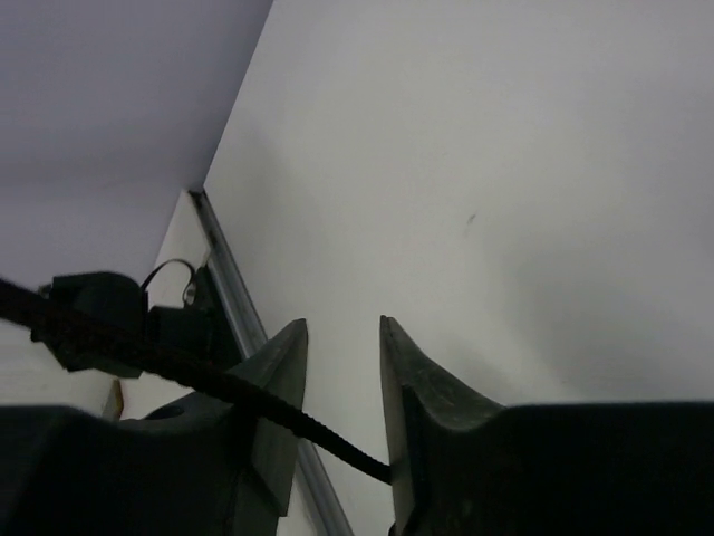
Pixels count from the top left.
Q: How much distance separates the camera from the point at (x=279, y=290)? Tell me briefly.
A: The distance from the camera to the point at (x=279, y=290) is 15.1 in.
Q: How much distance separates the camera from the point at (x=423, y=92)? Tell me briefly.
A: The distance from the camera to the point at (x=423, y=92) is 10.9 in.
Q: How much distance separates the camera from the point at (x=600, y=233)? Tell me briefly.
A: The distance from the camera to the point at (x=600, y=233) is 6.9 in.
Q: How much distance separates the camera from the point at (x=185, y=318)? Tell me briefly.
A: The distance from the camera to the point at (x=185, y=318) is 17.7 in.
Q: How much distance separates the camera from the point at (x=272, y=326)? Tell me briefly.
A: The distance from the camera to the point at (x=272, y=326) is 15.1 in.
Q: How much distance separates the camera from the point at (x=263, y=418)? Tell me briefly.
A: The distance from the camera to the point at (x=263, y=418) is 3.2 in.
